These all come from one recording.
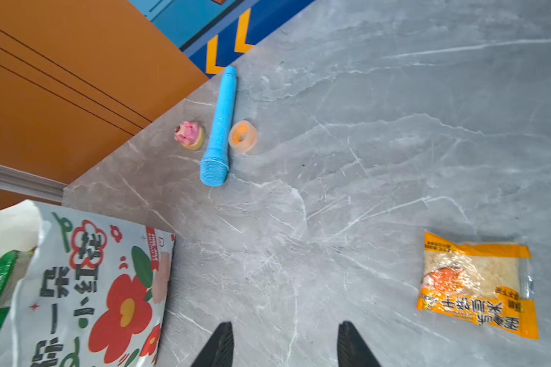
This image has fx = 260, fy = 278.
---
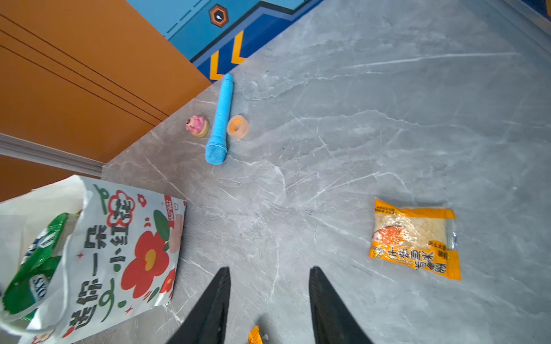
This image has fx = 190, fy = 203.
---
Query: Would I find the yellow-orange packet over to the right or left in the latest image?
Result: right
